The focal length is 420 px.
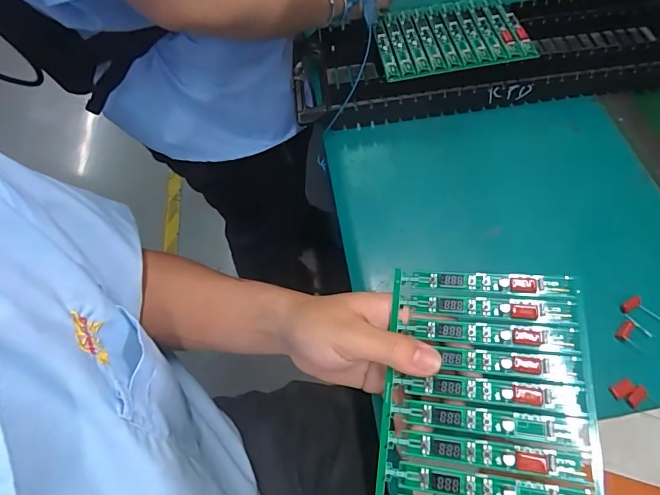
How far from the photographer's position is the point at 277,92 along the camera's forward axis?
0.456 m

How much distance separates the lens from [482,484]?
0.792 ft

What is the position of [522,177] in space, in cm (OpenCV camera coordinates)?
(18.5, -6.8, 38.1)

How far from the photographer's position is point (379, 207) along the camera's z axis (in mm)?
421

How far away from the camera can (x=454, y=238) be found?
1.300ft

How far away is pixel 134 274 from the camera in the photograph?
14.89 inches

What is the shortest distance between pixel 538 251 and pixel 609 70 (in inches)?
8.62

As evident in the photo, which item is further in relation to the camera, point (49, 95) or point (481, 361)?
point (49, 95)

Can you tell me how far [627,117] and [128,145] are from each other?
4.121ft

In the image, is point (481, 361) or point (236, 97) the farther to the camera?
point (236, 97)

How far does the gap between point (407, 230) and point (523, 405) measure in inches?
7.91

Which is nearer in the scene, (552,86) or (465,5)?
(552,86)

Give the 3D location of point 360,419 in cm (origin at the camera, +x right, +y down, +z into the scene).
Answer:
(3.9, 20.0, 51.0)

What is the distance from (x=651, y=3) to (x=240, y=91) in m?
0.479

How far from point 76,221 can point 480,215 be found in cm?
34.1

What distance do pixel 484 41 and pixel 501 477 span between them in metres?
0.409

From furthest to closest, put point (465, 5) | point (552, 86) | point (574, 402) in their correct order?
point (465, 5)
point (552, 86)
point (574, 402)

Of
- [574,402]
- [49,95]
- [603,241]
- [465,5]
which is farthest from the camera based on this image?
[49,95]

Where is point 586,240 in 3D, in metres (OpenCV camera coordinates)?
(0.228, -0.007, 0.354)

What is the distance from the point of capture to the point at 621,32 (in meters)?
0.458

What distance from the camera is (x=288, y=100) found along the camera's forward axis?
47.5cm

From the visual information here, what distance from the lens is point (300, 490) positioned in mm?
478

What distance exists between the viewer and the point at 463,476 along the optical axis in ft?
0.803
